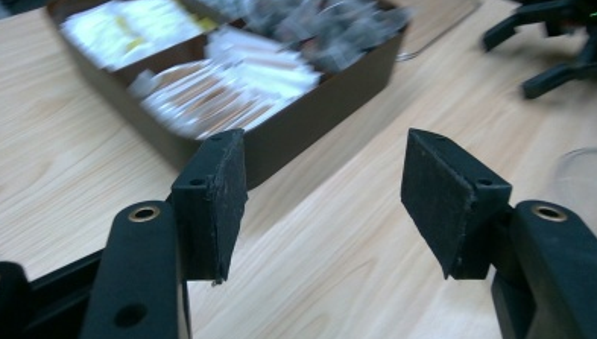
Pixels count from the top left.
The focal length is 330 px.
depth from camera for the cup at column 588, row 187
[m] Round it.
0.27
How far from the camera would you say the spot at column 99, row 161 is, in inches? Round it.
10
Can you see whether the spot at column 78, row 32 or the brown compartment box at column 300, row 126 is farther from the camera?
spot at column 78, row 32
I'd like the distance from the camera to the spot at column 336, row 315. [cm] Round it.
20
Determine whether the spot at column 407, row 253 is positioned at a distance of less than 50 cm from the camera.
yes
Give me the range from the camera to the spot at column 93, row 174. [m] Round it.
0.25
